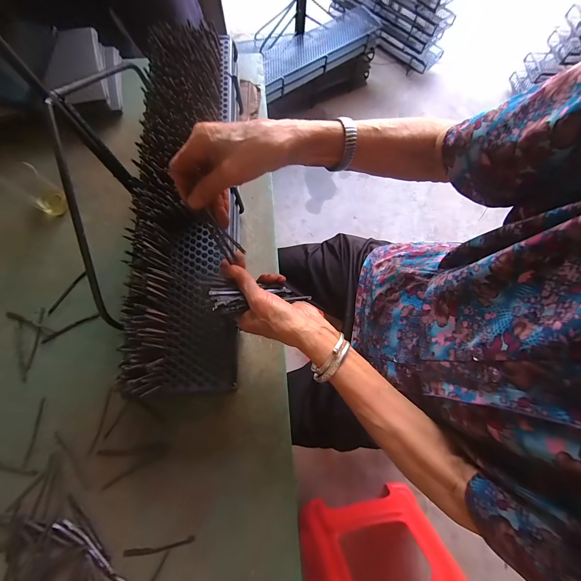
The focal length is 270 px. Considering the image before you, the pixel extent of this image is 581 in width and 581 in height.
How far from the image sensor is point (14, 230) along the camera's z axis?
0.481m

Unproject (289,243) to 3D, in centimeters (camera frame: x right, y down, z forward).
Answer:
(-0.2, -19.5, 112.4)

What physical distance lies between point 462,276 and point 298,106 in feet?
4.689

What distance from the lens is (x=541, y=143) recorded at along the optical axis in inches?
8.27

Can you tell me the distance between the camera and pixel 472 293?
265 millimetres

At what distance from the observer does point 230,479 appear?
410mm

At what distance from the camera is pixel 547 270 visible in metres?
0.201

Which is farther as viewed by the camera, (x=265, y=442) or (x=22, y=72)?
(x=22, y=72)

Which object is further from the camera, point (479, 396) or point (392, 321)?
point (392, 321)

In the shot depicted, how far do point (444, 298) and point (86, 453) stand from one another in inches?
21.11

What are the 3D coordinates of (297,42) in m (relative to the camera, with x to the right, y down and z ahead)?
(0.029, -1.076, 1.168)

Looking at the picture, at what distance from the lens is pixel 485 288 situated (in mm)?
251

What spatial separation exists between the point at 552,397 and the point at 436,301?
0.141m

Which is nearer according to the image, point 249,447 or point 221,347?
point 221,347

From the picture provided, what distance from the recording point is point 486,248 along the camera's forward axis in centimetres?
30.4

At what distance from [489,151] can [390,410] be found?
0.278 metres

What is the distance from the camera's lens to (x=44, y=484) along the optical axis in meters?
0.387

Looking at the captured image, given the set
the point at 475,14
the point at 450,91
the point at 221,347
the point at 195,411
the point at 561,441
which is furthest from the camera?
the point at 450,91

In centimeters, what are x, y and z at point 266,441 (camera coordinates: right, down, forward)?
(-3.8, 23.7, 42.3)

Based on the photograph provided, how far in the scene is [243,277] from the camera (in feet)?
1.075

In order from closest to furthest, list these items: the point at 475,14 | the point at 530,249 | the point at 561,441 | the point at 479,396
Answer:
the point at 561,441 < the point at 530,249 < the point at 479,396 < the point at 475,14

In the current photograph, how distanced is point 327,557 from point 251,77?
1.203 meters

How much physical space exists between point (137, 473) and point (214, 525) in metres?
0.135
